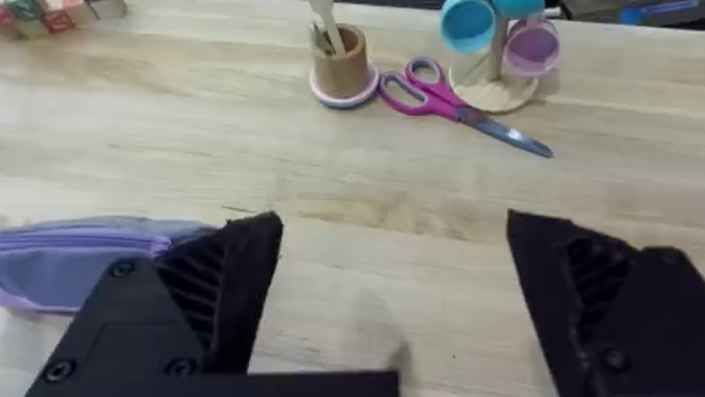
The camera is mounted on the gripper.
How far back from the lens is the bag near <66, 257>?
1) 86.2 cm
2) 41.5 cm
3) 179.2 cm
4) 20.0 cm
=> 2)
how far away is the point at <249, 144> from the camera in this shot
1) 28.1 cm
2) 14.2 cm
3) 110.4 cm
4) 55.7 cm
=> 4)
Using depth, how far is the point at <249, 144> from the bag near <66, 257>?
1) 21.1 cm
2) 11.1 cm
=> 1)
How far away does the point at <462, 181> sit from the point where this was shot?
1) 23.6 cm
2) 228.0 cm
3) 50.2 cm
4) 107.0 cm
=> 3)
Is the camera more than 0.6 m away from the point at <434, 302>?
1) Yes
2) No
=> 2)
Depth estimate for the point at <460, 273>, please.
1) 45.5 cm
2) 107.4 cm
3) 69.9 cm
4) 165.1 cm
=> 1)
